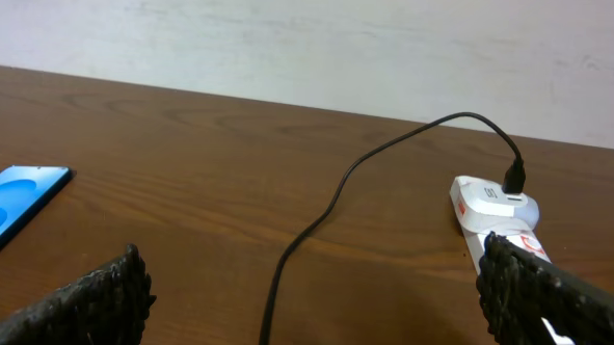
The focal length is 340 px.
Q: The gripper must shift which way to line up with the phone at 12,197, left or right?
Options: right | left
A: left
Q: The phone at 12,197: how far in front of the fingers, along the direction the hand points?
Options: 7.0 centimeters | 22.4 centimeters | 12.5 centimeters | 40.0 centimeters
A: 22.4 centimeters
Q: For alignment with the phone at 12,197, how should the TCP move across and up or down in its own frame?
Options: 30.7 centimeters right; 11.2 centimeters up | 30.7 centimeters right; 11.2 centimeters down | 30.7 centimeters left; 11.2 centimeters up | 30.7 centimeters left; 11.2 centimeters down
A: 30.7 centimeters left; 11.2 centimeters down
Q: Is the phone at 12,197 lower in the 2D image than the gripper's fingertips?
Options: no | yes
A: no
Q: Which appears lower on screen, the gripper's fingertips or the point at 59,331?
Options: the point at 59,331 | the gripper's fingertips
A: the point at 59,331
